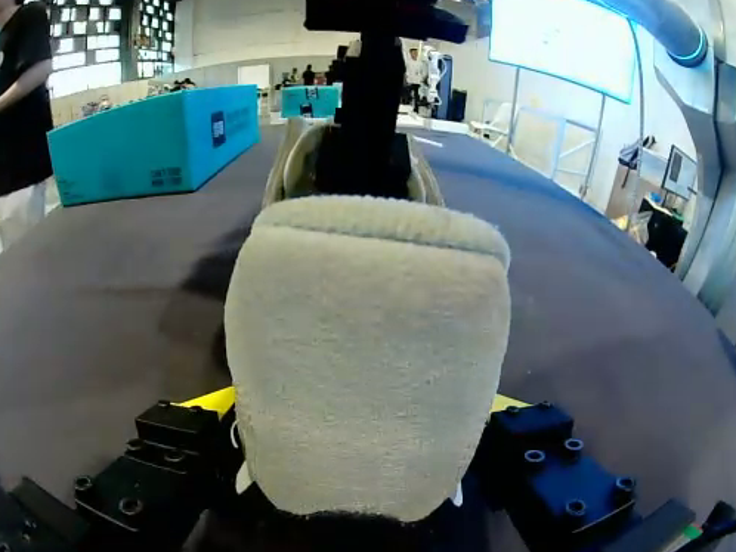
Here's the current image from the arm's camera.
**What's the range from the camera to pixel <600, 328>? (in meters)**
~0.19 m

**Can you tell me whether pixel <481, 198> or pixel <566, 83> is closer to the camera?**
pixel <481, 198>

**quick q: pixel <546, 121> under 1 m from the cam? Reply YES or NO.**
NO

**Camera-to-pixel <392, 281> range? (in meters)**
~0.06 m

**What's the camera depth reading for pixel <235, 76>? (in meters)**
~4.68 m

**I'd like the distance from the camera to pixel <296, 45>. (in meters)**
~4.78 m

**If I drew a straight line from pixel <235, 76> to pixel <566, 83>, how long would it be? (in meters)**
~5.49 m

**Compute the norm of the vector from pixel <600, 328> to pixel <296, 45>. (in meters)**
~6.66 m

